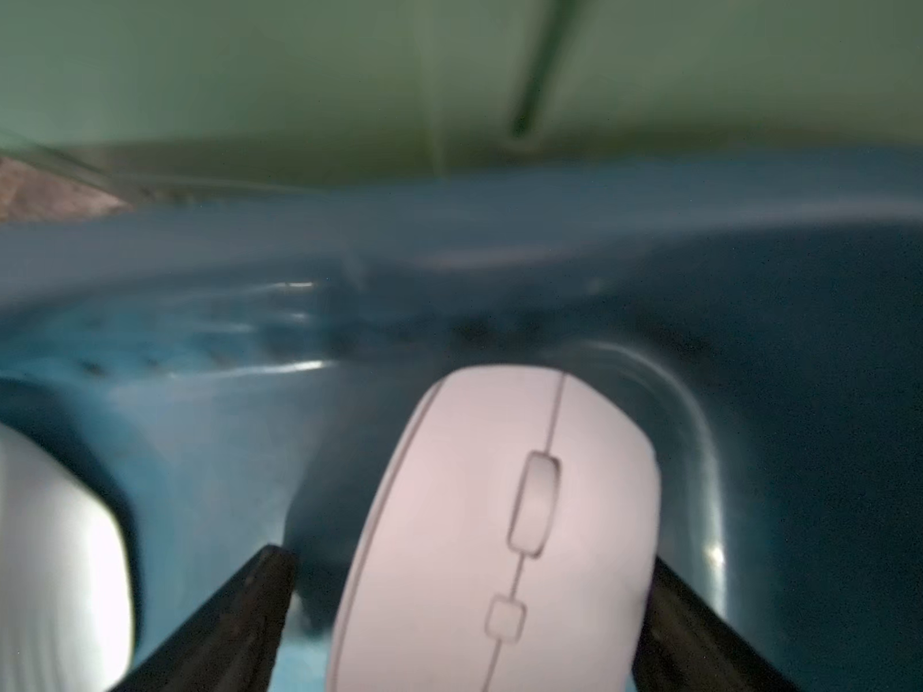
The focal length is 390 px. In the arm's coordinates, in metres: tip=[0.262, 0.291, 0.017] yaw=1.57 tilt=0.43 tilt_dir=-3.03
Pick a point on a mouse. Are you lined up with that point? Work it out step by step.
Mouse: pixel (496, 510)
Going straight down, the gripper lands at: (449, 568)
Error right in the image ≈ 0.009 m
Error up in the image ≈ 0.026 m
Image right, in the arm's axes = (cos(yaw), sin(yaw)) = (cos(1.57), sin(1.57)) = (0.001, 1.000)
Image up, in the arm's axes = (-sin(yaw), cos(yaw)) = (-1.000, 0.001)
Move = error right × image right + error up × image up = 0.009 × (0.001, 1.000) + 0.026 × (-1.000, 0.001) = (-0.026, 0.009) m
New position = tip + move = (0.262, 0.291) + (-0.026, 0.009) = (0.236, 0.300) m
Distance to move = √((-0.026)² + 0.009²) = 0.028 m
Lined up (within 0.02 m)? 0.028 ≥ 0.02, so no
